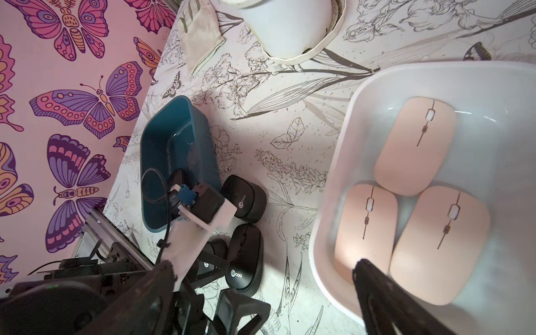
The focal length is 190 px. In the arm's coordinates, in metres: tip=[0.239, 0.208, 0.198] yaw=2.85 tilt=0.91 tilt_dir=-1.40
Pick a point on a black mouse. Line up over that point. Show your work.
Black mouse: pixel (246, 246)
Spot straight below the gripper: (330, 249)
Error right in the picture ≈ -0.125 m
Error up in the picture ≈ -0.001 m
Picture right, in the arm's axes = (cos(yaw), sin(yaw)) = (cos(2.85), sin(2.85)) = (-0.958, 0.287)
Picture up, in the arm's axes = (-sin(yaw), cos(yaw)) = (-0.287, -0.958)
Move = error right · picture right + error up · picture up = -0.125 · (-0.958, 0.287) + (-0.001) · (-0.287, -0.958) = (0.120, -0.035) m
New position = tip + move = (0.239, 0.208) + (0.120, -0.035) = (0.359, 0.173) m
Length of the move = √(0.120² + (-0.035)²) = 0.125 m
Lined up before the move (within 0.02 m)? 0.125 ≥ 0.02, so no
